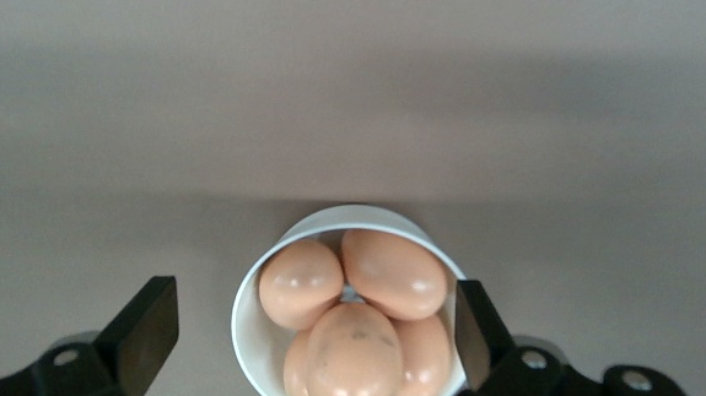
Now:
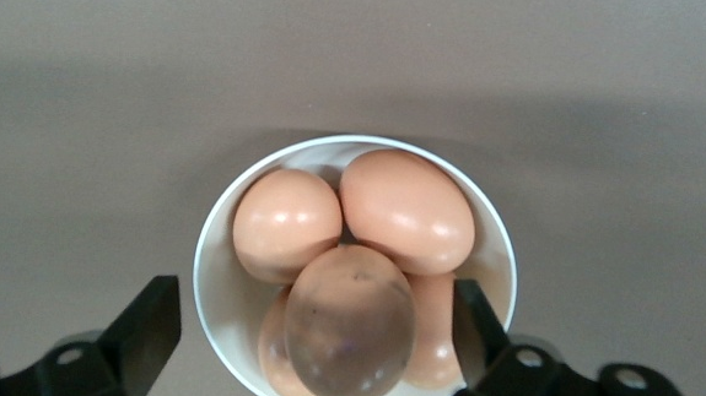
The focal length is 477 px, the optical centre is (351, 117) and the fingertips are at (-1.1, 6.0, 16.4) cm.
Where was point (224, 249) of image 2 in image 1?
[253, 303]
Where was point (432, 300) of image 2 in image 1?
[415, 339]
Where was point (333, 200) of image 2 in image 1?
[336, 264]
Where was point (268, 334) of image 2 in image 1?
[290, 368]
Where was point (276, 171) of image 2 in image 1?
[290, 245]
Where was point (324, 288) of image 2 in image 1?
[332, 345]
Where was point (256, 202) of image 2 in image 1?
[276, 270]
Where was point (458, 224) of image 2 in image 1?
[432, 283]
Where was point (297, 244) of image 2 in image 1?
[310, 302]
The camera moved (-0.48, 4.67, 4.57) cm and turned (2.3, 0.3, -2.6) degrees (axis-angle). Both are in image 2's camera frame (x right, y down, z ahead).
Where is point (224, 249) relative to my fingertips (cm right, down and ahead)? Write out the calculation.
In image 1: (253, 303)
Lens distortion: small
With the camera's turn undone = (253, 303) rotated by (-2.3, -0.3, 2.6) degrees = (240, 321)
Shift in y = 321 - 249 = 72 px
Pixels from centre = 321 - 117 = 204 px
Depth = (focal length × move down - pixels from centre × move ahead) / shift = (477 × 4.67 - 204 × 4.57) / 72 = (2227.59 - 932.28) / 72 = 1295.31 / 72 = 18.0 cm
Right of the camera = (x - centre x) × depth / focal length = (224 - 351) × 18.0 / 477 = -4.8 cm
Down from the camera = (y - centre y) × depth / focal length = (249 - 117) × 18.0 / 477 = 5.0 cm
Offset = (right, down, depth) - fingertips = (-4.8, 5.0, 18.0) - (-1.1, 6.0, 16.4) = (-3.7, -1.0, 1.6) cm
Is that point where the fingertips would close? no
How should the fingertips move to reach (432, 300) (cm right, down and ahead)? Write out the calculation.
In image 1: (415, 339)
Lens distortion: small
With the camera's turn undone = (415, 339) rotated by (-2.3, -0.3, 2.6) degrees = (403, 365)
Shift in y = 365 - 300 = 65 px
Pixels from centre = 365 - 117 = 248 px
Depth = (focal length × move down - pixels from centre × move ahead) / shift = (477 × 4.67 - 248 × 4.57) / 65 = (2227.59 - 1133.36) / 65 = 1094.23 / 65 = 16.8 cm
Right of the camera = (x - centre x) × depth / focal length = (432 - 351) × 16.8 / 477 = 2.9 cm
Down from the camera = (y - centre y) × depth / focal length = (300 - 117) × 16.8 / 477 = 6.4 cm
Offset = (right, down, depth) - fingertips = (2.9, 6.4, 16.8) - (-1.1, 6.0, 16.4) = (4.0, 0.4, 0.4) cm
Is that point where the fingertips would close? maybe
